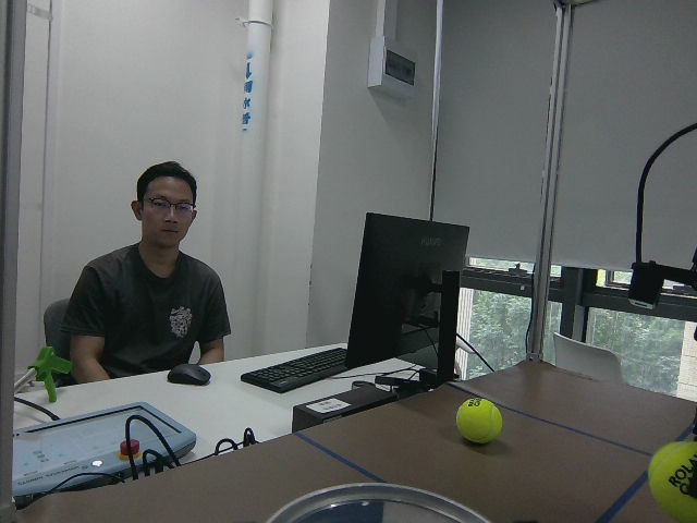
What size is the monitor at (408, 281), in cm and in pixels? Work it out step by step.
Physical span ≈ 31.8 cm
Opposite edges: (400, 358), (415, 219)
Apparent span = √((415 − 400)² + (358 − 219)²) = 140 px
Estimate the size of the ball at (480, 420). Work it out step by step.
Physical span ≈ 6.7 cm
Opposite edges: (456, 420), (501, 420)
Apparent span = 501 − 456 = 45 px
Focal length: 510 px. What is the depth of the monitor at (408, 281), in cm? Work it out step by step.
Distance = focal length × physical span ÷ apparent span = 510 × 31.8 ÷ 140 = 115.8 cm
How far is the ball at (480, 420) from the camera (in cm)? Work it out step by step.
Distance = focal length × physical span ÷ apparent span = 510 × 6.7 ÷ 45 = 75.9 cm
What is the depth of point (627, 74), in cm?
232.2
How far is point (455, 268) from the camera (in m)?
1.329
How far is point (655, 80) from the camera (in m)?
2.255
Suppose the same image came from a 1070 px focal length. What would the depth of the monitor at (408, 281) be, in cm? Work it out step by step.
Distance = focal length × physical span ÷ apparent span = 1070 × 31.8 ÷ 140 = 243.0 cm
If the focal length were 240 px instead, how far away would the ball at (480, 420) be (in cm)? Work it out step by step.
Distance = focal length × physical span ÷ apparent span = 240 × 6.7 ÷ 45 = 35.7 cm
